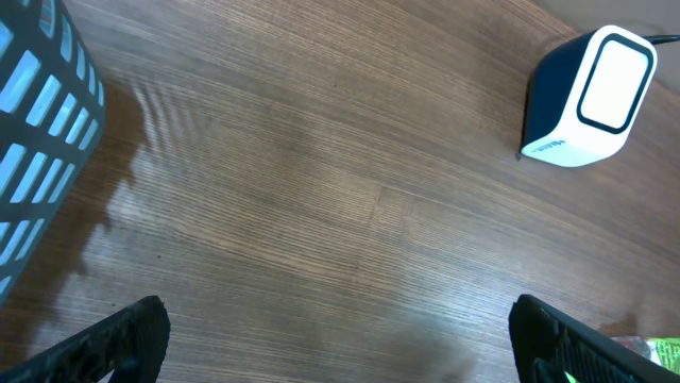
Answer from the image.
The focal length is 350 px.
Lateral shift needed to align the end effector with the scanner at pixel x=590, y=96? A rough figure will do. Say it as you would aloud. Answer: Right by twenty-four centimetres.
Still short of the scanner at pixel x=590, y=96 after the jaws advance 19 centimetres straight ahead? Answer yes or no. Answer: Yes.
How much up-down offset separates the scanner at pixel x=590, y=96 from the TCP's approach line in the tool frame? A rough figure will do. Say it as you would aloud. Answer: Up by one centimetre.
